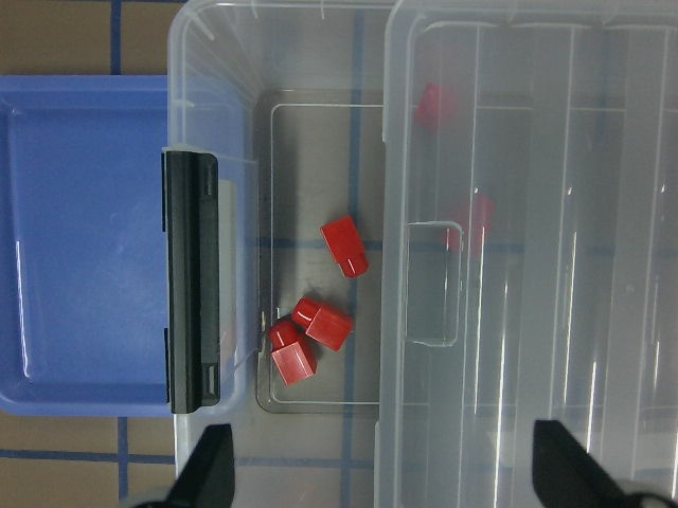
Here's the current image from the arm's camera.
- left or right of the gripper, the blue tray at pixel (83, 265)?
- left
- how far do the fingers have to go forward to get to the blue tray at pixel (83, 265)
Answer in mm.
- ~336 mm
